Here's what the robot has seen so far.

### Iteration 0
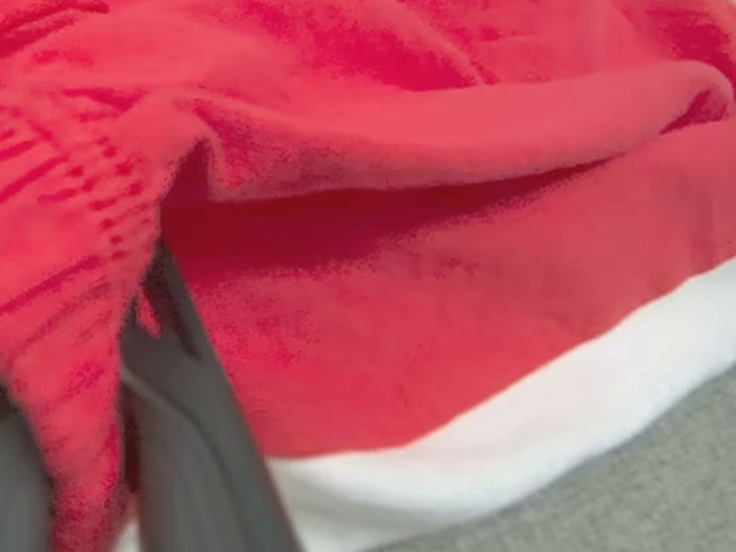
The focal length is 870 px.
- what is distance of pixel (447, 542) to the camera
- 14.7 centimetres

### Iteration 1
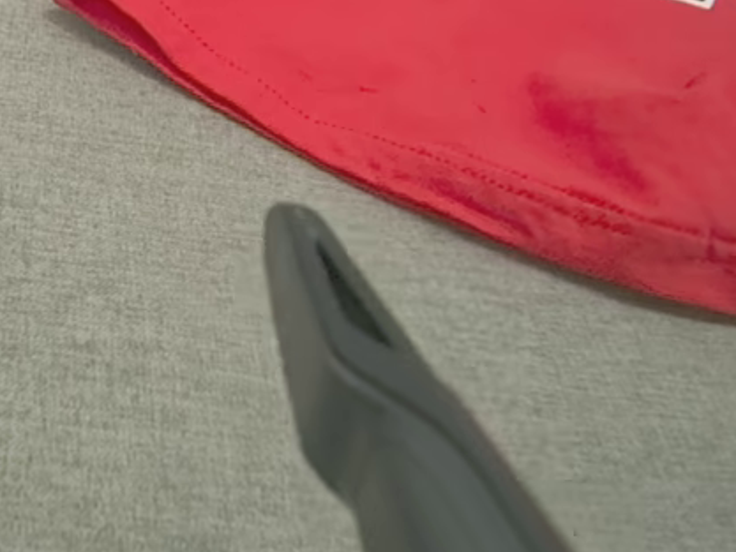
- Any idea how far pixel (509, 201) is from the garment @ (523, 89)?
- 4.7 centimetres
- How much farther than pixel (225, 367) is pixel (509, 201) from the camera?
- 5.1 centimetres
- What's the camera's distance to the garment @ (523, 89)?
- 26.4 centimetres
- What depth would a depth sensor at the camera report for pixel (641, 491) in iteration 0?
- 17.5 centimetres
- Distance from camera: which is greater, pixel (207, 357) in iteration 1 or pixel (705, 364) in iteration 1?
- pixel (705, 364) in iteration 1
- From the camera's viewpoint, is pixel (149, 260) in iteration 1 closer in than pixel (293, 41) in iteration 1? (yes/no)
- yes
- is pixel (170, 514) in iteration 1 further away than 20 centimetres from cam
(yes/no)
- no
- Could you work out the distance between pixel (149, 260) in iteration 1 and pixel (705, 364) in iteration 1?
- 13.4 centimetres
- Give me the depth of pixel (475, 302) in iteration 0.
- 17.4 centimetres
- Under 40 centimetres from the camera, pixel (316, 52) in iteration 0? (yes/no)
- yes
